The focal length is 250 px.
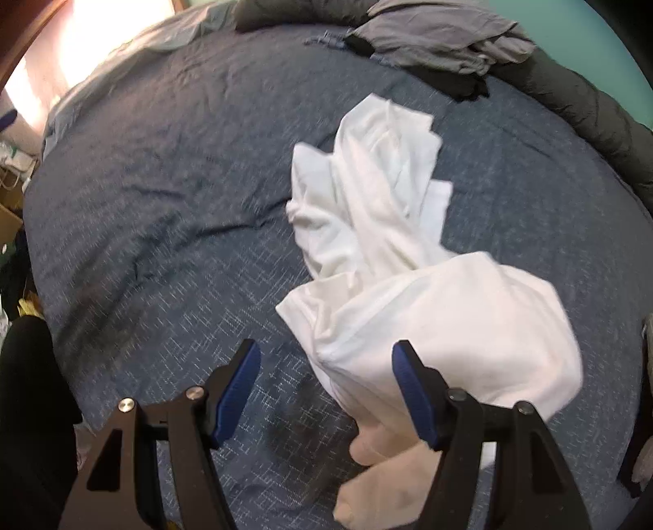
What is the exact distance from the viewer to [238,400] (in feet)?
0.27

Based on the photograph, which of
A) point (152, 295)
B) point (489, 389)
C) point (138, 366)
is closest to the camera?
point (489, 389)

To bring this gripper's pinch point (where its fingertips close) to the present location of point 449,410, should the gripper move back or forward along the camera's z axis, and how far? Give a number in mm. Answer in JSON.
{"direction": "back", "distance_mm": 63}

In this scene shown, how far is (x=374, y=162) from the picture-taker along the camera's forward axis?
0.22 metres

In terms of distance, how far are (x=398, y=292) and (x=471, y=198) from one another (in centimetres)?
19.5

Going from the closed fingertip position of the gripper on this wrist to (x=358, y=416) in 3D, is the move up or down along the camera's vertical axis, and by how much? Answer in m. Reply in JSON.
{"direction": "down", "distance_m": 0.059}

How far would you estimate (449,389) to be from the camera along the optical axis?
0.07 meters

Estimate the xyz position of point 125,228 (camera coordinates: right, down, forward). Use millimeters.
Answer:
(-264, -67, 242)

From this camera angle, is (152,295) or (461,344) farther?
(152,295)

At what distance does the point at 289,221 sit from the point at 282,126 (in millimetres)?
170

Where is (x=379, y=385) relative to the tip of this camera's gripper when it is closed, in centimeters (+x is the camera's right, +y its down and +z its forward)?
(2.8, 2.3, 0.1)

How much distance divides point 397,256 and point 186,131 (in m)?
0.38

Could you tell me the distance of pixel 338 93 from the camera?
32.1 cm

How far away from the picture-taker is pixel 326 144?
10.72 inches

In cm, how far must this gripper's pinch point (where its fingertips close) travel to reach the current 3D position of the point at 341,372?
2.2

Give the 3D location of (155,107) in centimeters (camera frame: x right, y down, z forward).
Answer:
(-37.7, -37.9, 34.8)

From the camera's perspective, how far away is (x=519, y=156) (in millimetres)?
281

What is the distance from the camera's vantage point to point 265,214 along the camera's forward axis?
0.809 feet

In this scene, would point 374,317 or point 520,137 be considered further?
point 520,137

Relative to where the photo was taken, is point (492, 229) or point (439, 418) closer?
point (439, 418)

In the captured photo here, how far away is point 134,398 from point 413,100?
55.2cm

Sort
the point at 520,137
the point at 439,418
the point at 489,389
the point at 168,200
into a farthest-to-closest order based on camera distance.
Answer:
1. the point at 520,137
2. the point at 168,200
3. the point at 489,389
4. the point at 439,418

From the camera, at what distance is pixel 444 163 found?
0.27 metres

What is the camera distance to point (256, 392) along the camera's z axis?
0.18 meters

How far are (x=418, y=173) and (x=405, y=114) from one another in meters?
0.13

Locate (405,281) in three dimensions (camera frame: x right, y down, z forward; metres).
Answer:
(0.046, 0.001, 0.143)

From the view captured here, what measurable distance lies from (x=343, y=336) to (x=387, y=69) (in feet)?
1.75
